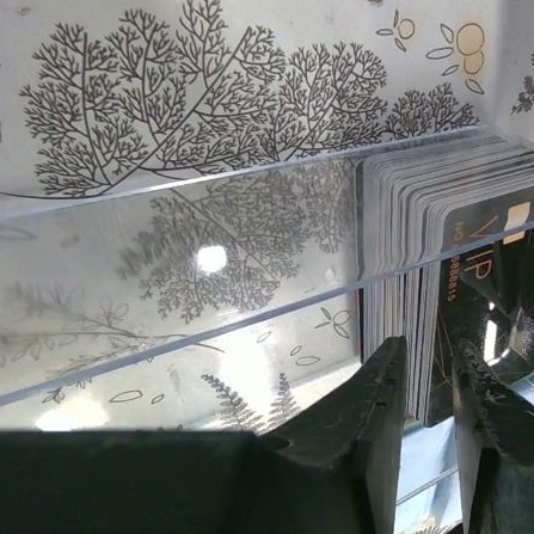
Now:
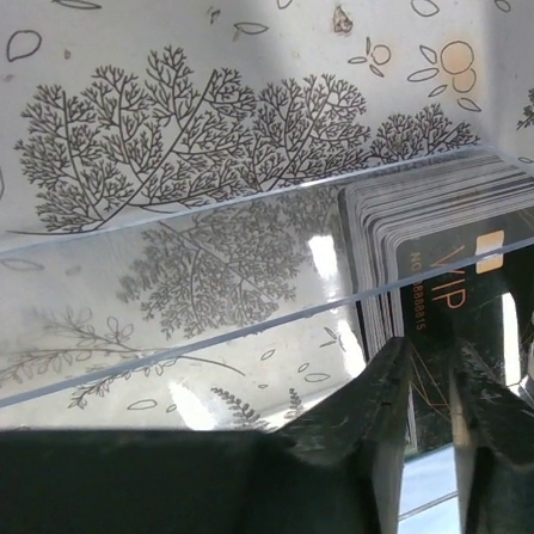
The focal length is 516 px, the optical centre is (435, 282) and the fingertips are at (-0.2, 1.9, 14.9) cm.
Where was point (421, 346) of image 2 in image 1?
[449, 317]
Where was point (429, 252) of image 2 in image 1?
[470, 222]
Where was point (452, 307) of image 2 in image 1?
[479, 277]
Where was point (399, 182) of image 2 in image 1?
[414, 157]
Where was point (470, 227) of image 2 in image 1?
[502, 199]
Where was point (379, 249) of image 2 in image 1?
[418, 220]
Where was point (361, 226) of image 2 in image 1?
[392, 198]
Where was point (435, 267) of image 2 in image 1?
[476, 237]
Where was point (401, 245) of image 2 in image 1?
[449, 214]
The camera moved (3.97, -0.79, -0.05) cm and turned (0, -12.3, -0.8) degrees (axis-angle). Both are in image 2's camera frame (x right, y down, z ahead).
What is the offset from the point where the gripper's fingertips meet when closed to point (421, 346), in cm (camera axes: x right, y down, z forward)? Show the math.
Match in image 1: (449, 317)
Lens distortion: small
Corrected for the turn = (449, 317) rotated by (0, 12.3, 0.8) degrees = (562, 319)
Parallax in x = 562 − 421 = 141 px
Pixels from centre = 562 − 435 = 127 px
Depth = (focal length × move right − pixels from centre × move ahead) ÷ parallax = (516 × 3.97 − 127 × (-0.05)) ÷ 141 = (2048.52 − (-6.35)) ÷ 141 = 2054.87 ÷ 141 = 14.6 cm
Right of the camera = (x − centre x) × depth ÷ focal length = (421 − 435) × 14.6 ÷ 516 = -0.4 cm
Down from the camera = (y − centre y) × depth ÷ focal length = (346 − 282) × 14.6 ÷ 516 = 1.8 cm
Offset = (right, down, depth) − fingertips = (-0.4, 1.8, 14.6) − (-0.2, 1.9, 14.9) = (-0.2, -0.1, -0.3) cm
Is that point where the fingertips would close? yes
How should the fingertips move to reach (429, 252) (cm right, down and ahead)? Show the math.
Match in image 1: (470, 222)
Lens distortion: small
Corrected for the turn = (470, 222) rotated by (0, 12.3, 0.8) degrees = (586, 221)
Parallax in x = 586 − 429 = 157 px
Pixels from centre = 586 − 435 = 151 px
Depth = (focal length × move right − pixels from centre × move ahead) ÷ parallax = (516 × 3.97 − 151 × (-0.05)) ÷ 157 = (2048.52 − (-7.55)) ÷ 157 = 2056.07 ÷ 157 = 13.1 cm
Right of the camera = (x − centre x) × depth ÷ focal length = (429 − 435) × 13.1 ÷ 516 = -0.2 cm
Down from the camera = (y − centre y) × depth ÷ focal length = (252 − 282) × 13.1 ÷ 516 = -0.8 cm
Offset = (right, down, depth) − fingertips = (-0.2, -0.8, 13.1) − (-0.2, 1.9, 14.9) = (0.0, -2.7, -1.8) cm
Is that point where the fingertips would close? no
